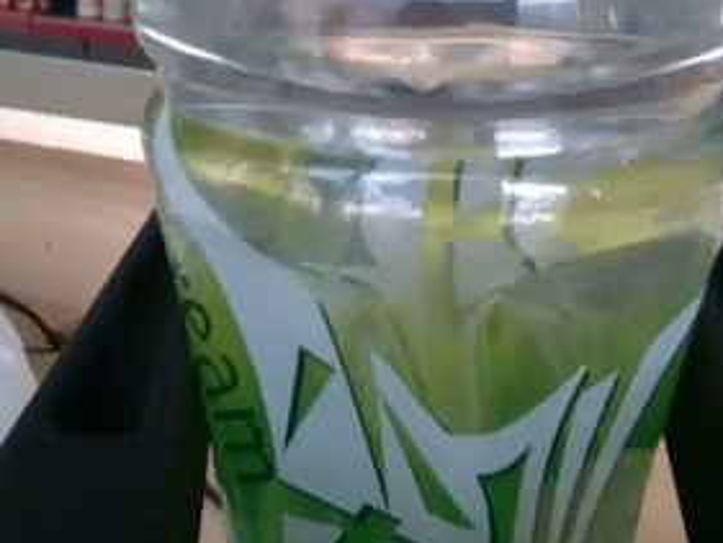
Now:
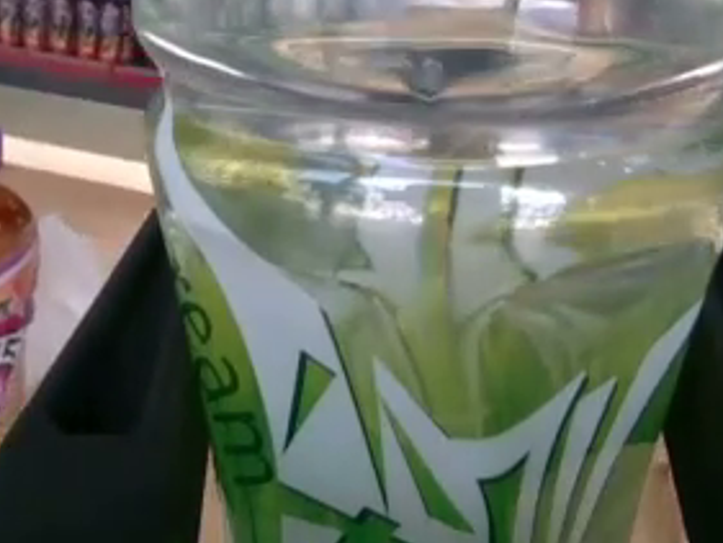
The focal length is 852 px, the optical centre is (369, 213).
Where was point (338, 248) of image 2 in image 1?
moved
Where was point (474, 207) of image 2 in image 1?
moved
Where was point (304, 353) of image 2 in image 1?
moved
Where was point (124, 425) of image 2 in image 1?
on the gripper
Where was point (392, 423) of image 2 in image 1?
moved
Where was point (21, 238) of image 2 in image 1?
out of view
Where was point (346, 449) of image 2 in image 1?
moved
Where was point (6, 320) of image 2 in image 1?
out of view
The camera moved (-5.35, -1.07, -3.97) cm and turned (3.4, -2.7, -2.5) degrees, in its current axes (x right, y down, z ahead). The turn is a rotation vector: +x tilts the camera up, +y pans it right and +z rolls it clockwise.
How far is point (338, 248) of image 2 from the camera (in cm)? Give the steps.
Match in image 1: it moved, so can't triangulate
Estimated depth ≈ 7.7 cm
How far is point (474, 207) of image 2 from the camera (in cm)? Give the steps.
Match in image 1: it moved, so can't triangulate
Estimated depth ≈ 7.6 cm
